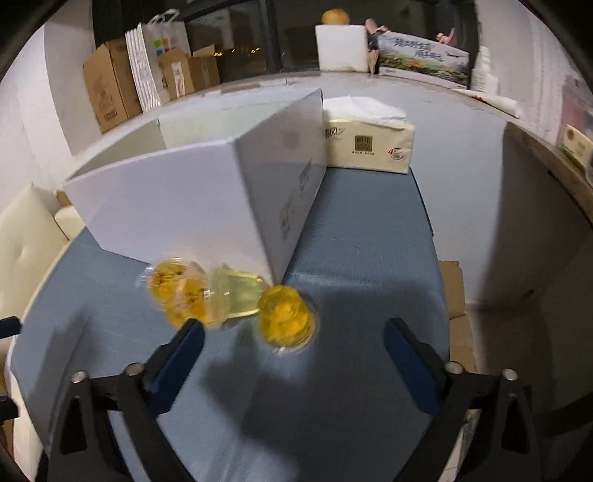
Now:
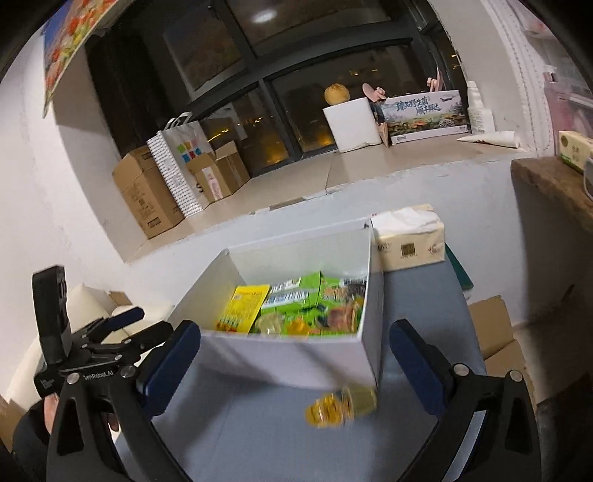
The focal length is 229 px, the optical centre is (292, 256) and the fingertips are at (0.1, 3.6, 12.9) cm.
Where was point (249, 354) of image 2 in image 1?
[115, 198]
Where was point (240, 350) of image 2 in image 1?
[104, 191]
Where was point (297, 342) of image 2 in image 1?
[154, 155]
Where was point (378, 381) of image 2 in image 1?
[281, 280]
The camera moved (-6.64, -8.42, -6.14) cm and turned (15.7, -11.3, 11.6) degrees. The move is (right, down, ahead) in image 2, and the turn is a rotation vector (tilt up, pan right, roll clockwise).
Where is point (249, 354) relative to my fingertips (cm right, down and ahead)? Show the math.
Same point in image 1: (115, 198)
Lens distortion: too large to triangulate
Depth: about 23.3 cm
Right of the camera: about -4.7 cm
Down from the camera: about 10.8 cm
From the fingertips = (right, down, depth) - fingertips = (-4.7, 10.8, 23.3) - (0.1, 3.6, 12.9) = (-4.8, 7.2, 10.4) cm
If I closed now, would that point be between the fingertips? no
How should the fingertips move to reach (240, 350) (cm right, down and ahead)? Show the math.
Same point in image 1: (104, 191)
Lens distortion: too large to triangulate
Depth: about 23.4 cm
Right of the camera: about -5.8 cm
Down from the camera: about 10.5 cm
From the fingertips = (right, down, depth) - fingertips = (-5.8, 10.5, 23.4) - (0.1, 3.6, 12.9) = (-5.9, 6.9, 10.5) cm
If I closed now, would that point be between the fingertips? no
